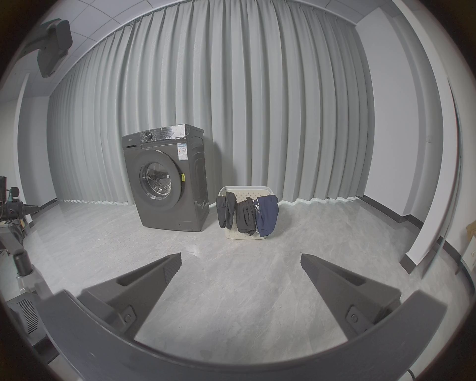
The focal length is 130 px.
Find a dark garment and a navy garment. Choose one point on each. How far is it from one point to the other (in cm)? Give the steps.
Dark garment: pixel (245, 208), depth ≈ 79.6 cm
Navy garment: pixel (266, 208), depth ≈ 78.1 cm
Offset across the image ≈ 13.1 cm
Depth offset = 79.6 - 78.1 = 1.5 cm
Distance = √(offset across the image² + depth offset²) = √(13.1² + 1.5²) = 13.2 cm
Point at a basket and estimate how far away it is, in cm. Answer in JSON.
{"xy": [242, 192], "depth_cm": 107.2}
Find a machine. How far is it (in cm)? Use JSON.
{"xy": [166, 158], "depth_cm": 76.6}
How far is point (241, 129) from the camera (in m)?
1.23
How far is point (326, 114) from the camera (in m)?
1.16
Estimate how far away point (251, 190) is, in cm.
106.1
